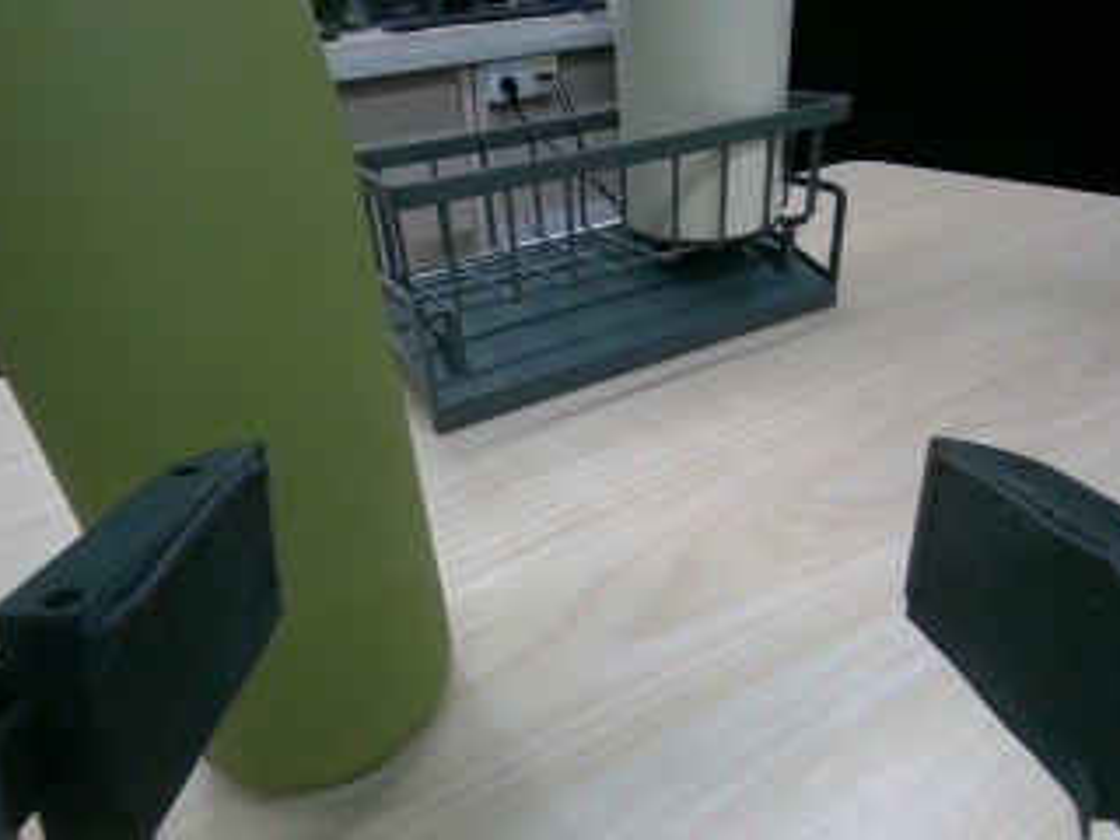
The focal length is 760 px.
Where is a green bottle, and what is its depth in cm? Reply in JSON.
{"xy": [124, 141], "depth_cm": 11.0}
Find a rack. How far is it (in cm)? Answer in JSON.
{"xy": [544, 302], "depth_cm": 37.1}
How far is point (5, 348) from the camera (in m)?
0.127
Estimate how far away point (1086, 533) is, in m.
0.070
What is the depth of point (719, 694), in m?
0.193
